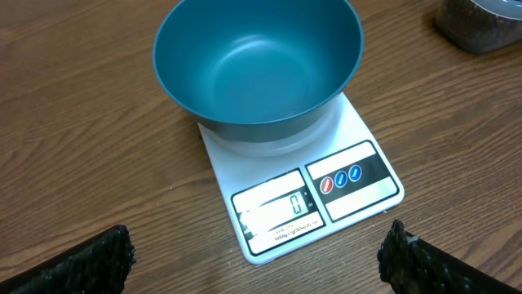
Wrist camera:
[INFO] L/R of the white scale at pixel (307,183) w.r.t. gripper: right
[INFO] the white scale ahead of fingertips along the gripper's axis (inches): 5
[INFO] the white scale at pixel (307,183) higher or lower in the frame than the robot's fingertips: higher
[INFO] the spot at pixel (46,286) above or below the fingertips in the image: below
